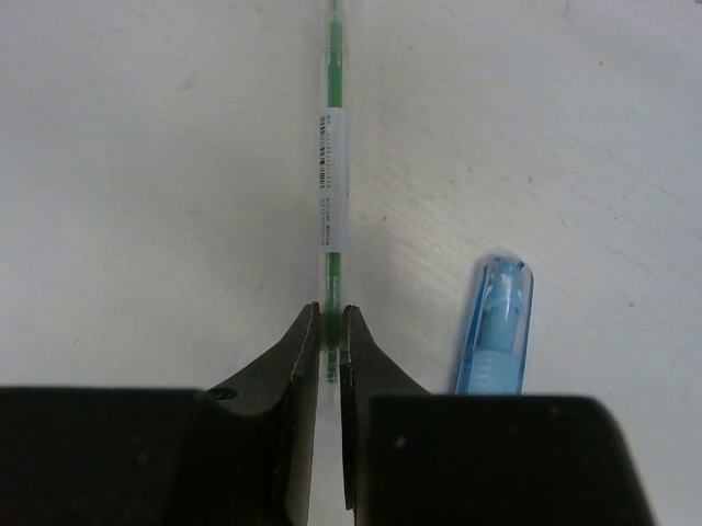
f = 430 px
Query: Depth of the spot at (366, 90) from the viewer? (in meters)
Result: 0.174
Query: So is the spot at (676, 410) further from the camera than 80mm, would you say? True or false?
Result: true
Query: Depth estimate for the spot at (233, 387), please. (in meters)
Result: 0.079
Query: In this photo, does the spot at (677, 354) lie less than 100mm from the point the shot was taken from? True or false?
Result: false
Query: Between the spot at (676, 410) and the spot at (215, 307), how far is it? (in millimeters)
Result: 198
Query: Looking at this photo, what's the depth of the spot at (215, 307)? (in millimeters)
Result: 179
